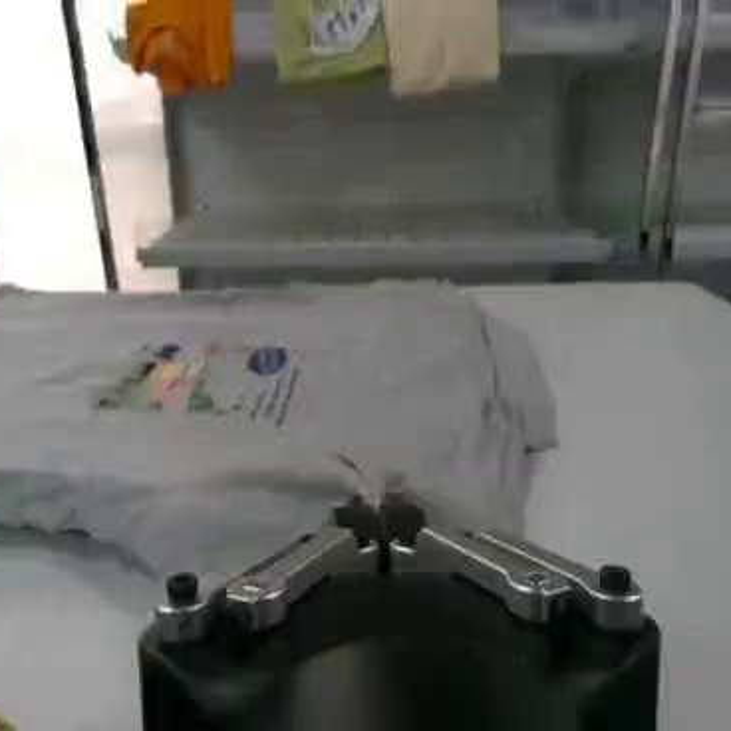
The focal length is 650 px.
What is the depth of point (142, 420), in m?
0.415
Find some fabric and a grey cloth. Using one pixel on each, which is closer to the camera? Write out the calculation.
Fabric: pixel (179, 30), depth ≈ 107.2 cm
Grey cloth: pixel (169, 426), depth ≈ 40.5 cm
Comparison: 40.5 < 107.2
Closer: grey cloth
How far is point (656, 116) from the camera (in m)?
1.032
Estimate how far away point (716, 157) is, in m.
1.527
